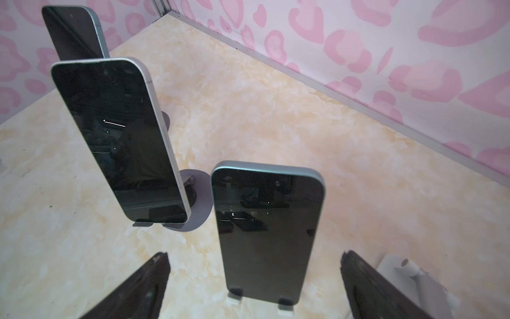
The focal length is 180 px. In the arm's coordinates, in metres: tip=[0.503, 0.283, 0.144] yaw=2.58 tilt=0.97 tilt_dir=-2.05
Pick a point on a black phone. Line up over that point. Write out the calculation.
Black phone: at (73, 24)
Spot straight below the gripper: (261, 263)
Gap right in the picture ≈ -0.198 m
Gap up in the picture ≈ 0.209 m
Picture right, in the arm's axes = (cos(yaw), sin(yaw)) = (cos(2.58), sin(2.58)) = (-0.846, 0.533)
Picture up, in the arm's axes = (-sin(yaw), cos(yaw)) = (-0.533, -0.846)
Move = gap right × picture right + gap up × picture up = -0.198 × (-0.846, 0.533) + 0.209 × (-0.533, -0.846) = (0.056, -0.282) m
New position = tip + move = (0.503, 0.283) + (0.056, -0.282) = (0.559, 0.001) m
Length of the move = √(0.056² + (-0.282)²) = 0.288 m
Lined up before moving (within 0.02 m)? 0.288 ≥ 0.02, so no
